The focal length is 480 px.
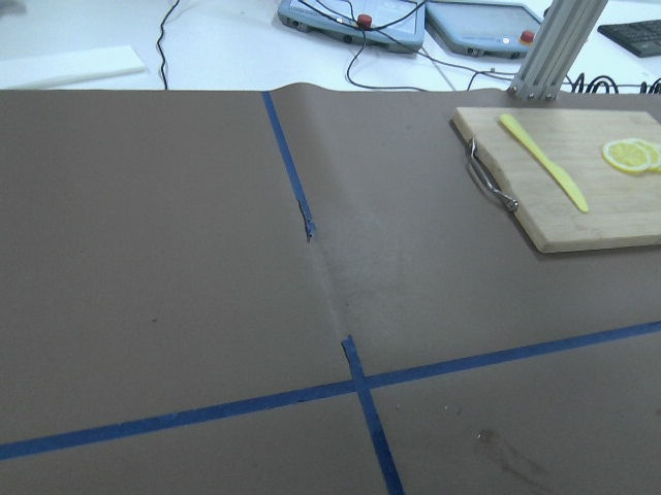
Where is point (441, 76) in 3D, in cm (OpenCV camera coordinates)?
(21.5, -33.9, 93.7)

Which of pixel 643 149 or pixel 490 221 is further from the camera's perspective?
pixel 643 149

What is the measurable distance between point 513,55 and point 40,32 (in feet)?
2.990

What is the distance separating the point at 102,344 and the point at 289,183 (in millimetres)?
240

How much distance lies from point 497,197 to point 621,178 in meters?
0.172

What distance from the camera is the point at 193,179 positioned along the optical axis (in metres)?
0.478

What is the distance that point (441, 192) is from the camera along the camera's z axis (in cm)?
53.2

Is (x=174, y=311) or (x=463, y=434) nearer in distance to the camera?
(x=463, y=434)

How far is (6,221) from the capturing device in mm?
405

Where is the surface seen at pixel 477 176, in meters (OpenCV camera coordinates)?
(0.171, -0.086, 0.562)

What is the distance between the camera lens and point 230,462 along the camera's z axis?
0.308 metres

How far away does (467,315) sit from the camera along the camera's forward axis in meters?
0.423

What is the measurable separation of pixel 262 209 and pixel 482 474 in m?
0.293

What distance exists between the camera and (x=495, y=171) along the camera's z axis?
55.7 cm

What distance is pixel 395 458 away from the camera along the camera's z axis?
0.328 metres

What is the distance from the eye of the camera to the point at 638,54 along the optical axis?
1.192 m

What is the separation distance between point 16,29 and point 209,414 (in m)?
0.805

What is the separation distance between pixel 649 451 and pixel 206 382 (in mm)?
338

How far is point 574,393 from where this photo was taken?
388mm

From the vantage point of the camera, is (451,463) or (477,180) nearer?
(451,463)

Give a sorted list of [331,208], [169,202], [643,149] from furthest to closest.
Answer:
[643,149], [331,208], [169,202]

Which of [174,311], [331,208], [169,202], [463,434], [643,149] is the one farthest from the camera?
[643,149]

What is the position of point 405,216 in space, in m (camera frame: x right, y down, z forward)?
(0.077, -0.035, 0.496)
